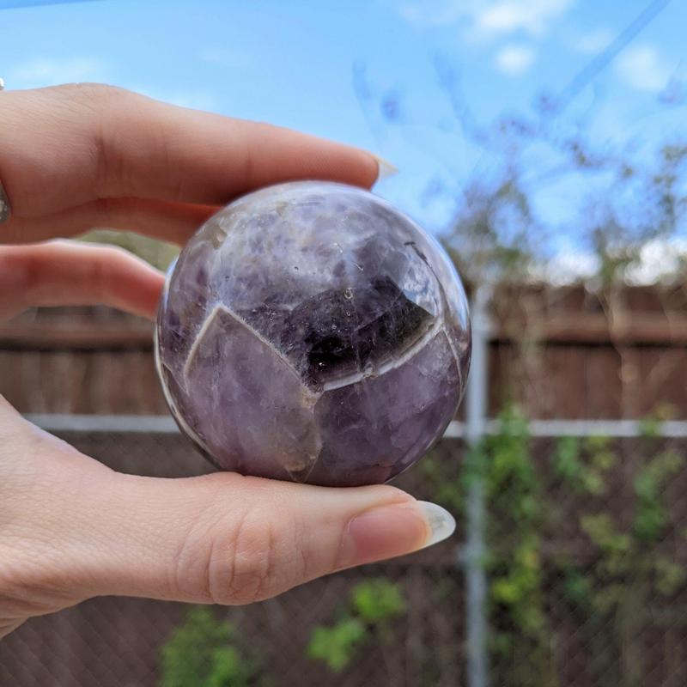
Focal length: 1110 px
Find the depth of the amethyst sphere at (313,336). No need to be exact. Tell me briefly.
Answer: About 19 centimetres.
Would you mind estimating how wide the amethyst sphere at (313,336) is? No need to be exact. Answer in a sentence.
Answer: I'd say 6 centimetres.
